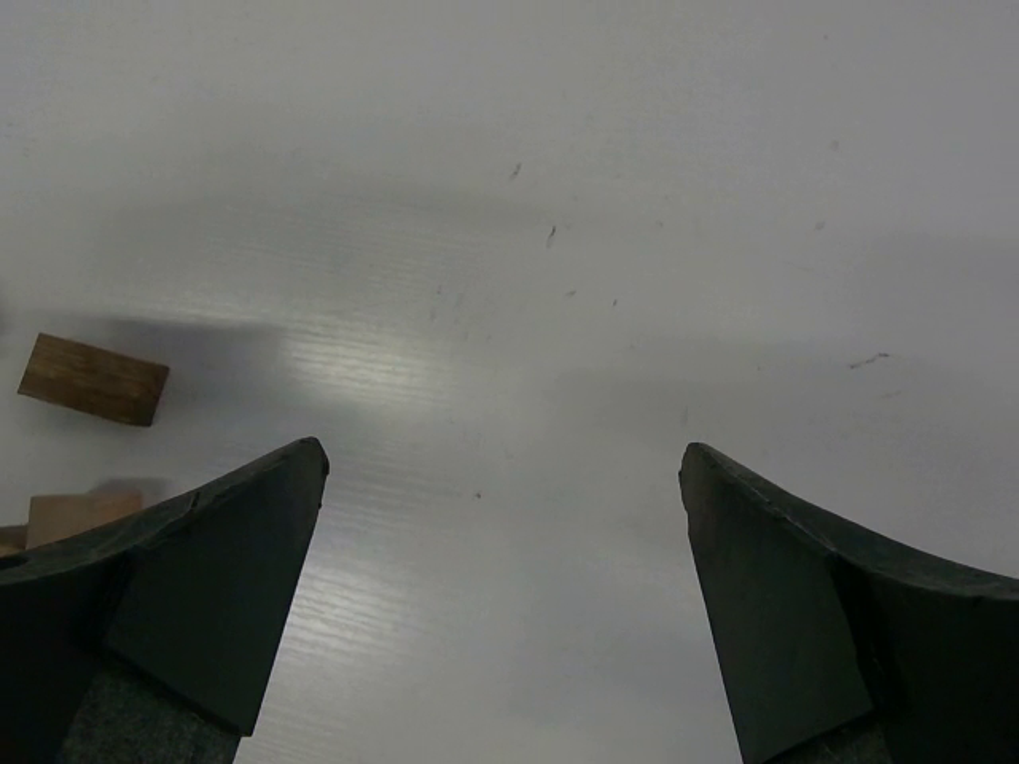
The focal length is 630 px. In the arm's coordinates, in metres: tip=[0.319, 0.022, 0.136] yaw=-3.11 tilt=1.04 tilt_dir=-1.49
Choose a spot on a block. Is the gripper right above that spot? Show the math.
Block: pixel (72, 374)
Where the gripper would land: (540, 469)
Error right in the picture ≈ -0.213 m
Error up in the picture ≈ 0.042 m
Picture right, in the arm's axes = (cos(yaw), sin(yaw)) = (cos(-3.11), sin(-3.11)) = (-1.000, -0.032)
Picture up, in the arm's axes = (-sin(yaw), cos(yaw)) = (0.032, -1.000)
Move = error right * picture right + error up * picture up = -0.213 * (-1.000, -0.032) + 0.042 * (0.032, -1.000) = (0.214, -0.035) m
New position = tip + move = (0.319, 0.022) + (0.214, -0.035) = (0.533, -0.013) m
Length of the move = sqrt(0.214^2 + (-0.035)^2) = 0.217 m
Lined up (within 0.02 m)? 0.217 >= 0.02, so no
